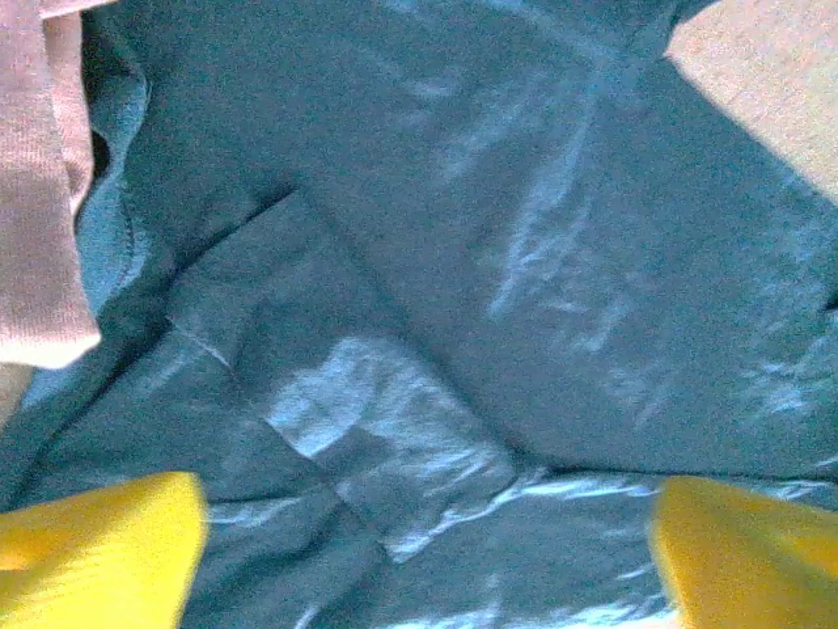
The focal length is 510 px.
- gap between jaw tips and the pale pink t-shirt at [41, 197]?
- Something like 103 mm.
